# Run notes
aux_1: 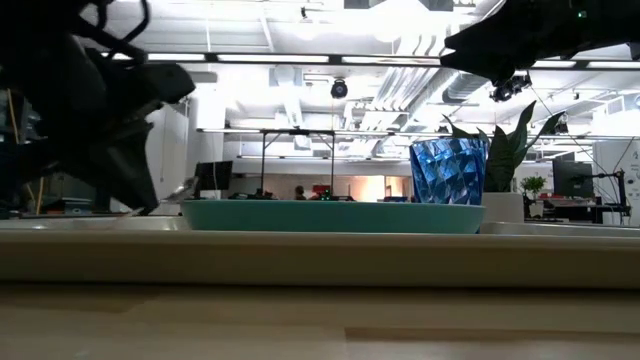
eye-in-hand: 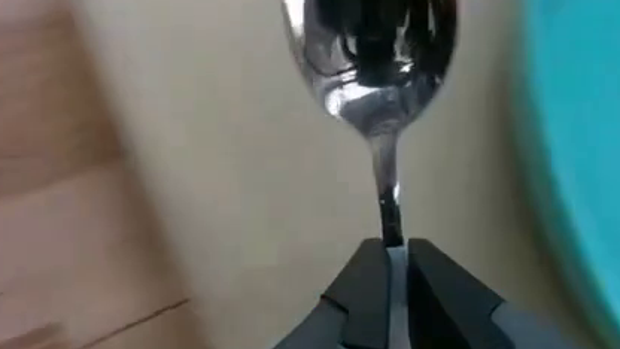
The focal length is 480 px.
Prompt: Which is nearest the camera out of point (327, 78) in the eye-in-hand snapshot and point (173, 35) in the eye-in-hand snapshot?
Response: point (327, 78) in the eye-in-hand snapshot

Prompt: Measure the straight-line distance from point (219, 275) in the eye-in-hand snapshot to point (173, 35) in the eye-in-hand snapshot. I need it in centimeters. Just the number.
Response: 6.6

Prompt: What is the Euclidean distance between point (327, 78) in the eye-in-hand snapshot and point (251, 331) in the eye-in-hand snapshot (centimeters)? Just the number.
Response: 6.9

